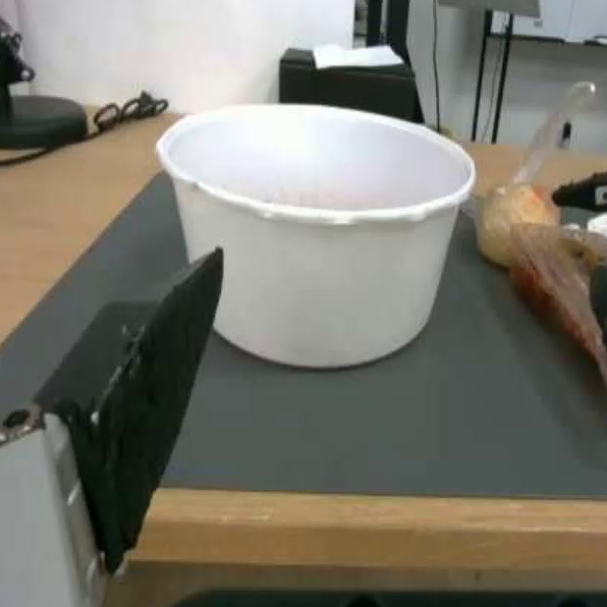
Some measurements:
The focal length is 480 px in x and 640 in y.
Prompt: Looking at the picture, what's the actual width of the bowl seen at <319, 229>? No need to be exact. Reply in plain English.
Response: About 7 inches across.

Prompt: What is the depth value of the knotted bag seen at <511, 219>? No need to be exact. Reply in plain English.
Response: It's 18 inches away.

